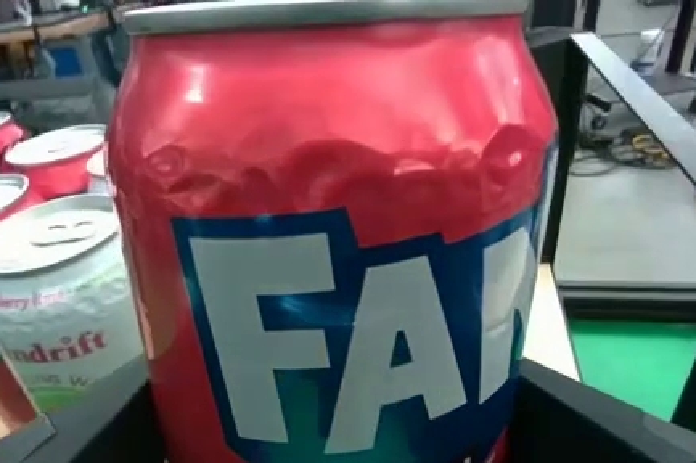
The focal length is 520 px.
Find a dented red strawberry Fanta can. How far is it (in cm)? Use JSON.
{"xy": [325, 306], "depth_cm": 6.0}
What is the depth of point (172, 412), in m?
0.08
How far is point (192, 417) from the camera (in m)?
0.07
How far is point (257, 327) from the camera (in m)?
0.06
